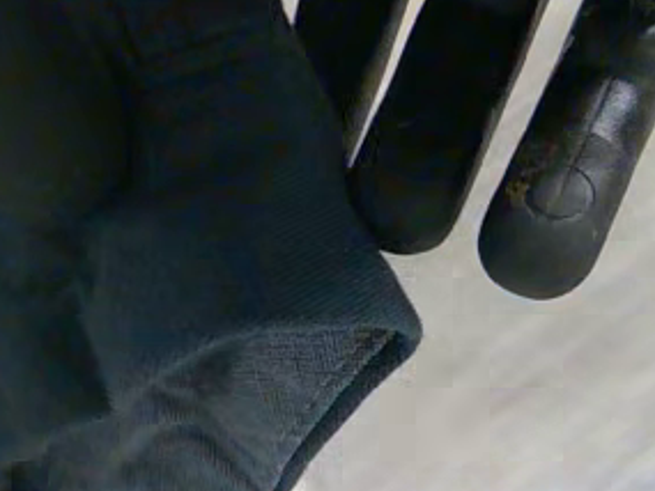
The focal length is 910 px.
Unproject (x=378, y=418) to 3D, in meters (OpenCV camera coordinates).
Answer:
(0.033, 0.117, 0.611)

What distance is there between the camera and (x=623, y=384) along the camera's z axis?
1.834 feet

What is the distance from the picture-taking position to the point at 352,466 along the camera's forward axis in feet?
2.011

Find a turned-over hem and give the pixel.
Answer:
(212, 462)

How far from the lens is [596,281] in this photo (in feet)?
1.880

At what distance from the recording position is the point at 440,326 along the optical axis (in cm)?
60.5

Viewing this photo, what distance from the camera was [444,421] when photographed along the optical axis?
1.953 ft

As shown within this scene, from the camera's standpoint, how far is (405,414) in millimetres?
606

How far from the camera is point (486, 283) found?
599 millimetres

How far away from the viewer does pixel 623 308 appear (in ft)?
1.854
